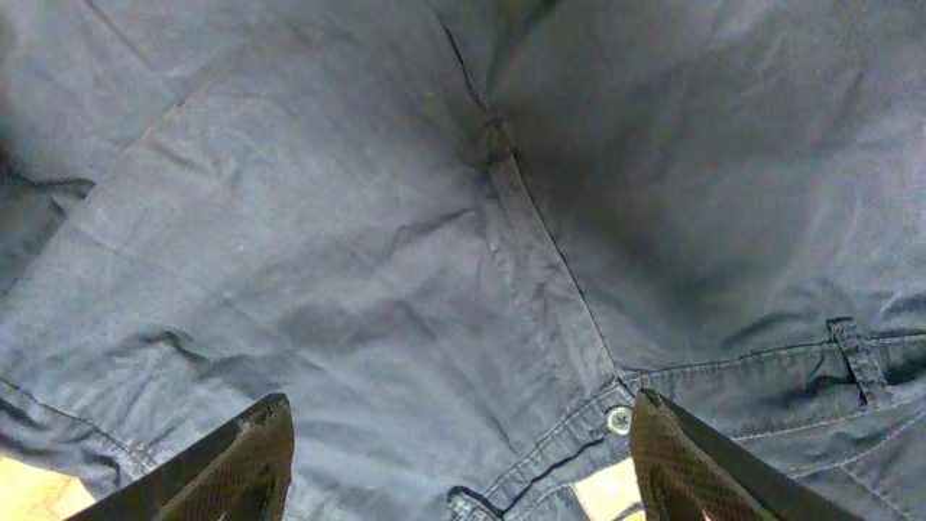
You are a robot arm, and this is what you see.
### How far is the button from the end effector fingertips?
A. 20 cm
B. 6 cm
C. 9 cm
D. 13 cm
A.

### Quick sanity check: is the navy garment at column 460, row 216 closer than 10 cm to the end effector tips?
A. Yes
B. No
B.

